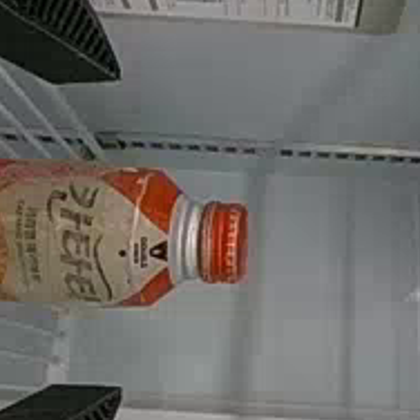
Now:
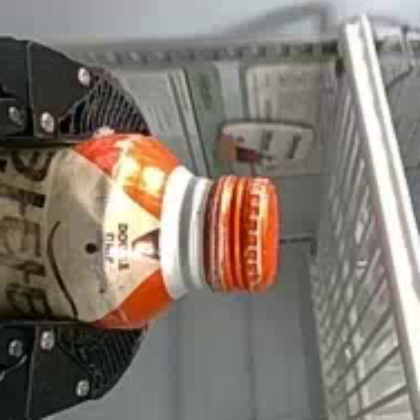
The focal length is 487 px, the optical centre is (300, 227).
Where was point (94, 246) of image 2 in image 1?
moved
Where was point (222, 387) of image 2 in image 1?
[305, 352]
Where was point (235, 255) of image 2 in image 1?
moved
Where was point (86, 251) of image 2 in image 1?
moved
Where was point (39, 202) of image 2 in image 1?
moved
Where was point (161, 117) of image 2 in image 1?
out of view
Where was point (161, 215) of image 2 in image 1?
moved
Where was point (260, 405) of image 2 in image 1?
[356, 385]
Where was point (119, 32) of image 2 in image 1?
out of view
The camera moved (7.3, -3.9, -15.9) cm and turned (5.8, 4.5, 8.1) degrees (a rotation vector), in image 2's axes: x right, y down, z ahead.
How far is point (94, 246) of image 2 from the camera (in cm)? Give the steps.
Match in image 1: it moved, so can't triangulate
Estimated depth: about 13.1 cm
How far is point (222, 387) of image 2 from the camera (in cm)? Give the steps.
Match in image 1: (305, 352)
Lens distortion: small
Without the rotation = (305, 352) rotated by (-5.8, -4.5, -8.1) degrees = (288, 407)
Parallax in x = 288 - 222 = 66 px
Pixels from centre = 288 - 300 = -12 px
Depth = (focal length * move right - pixels from centre * move ahead) / parallax = (487 * 7.3 - (-12) * (-15.9)) / 66 = (3555.1 - 190.8) / 66 = 3364.3 / 66 = 51.0 cm
